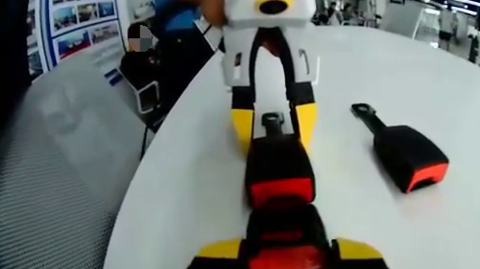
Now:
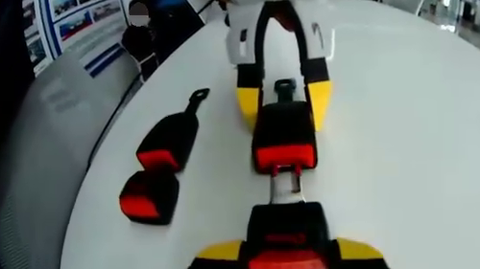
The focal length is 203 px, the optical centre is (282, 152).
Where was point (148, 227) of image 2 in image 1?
out of view
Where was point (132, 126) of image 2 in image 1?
[184, 153]
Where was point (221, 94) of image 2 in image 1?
hidden
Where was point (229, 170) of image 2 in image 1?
[369, 196]
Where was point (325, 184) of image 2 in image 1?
[448, 193]
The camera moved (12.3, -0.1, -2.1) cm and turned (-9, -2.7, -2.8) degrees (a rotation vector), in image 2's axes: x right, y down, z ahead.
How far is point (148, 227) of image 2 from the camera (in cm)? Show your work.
In image 1: out of view, so can't triangulate
Depth by eye ≈ 14.0 cm
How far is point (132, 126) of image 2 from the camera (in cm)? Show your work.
In image 1: (184, 153)
Lens distortion: too large to triangulate
Depth by eye ≈ 25.0 cm
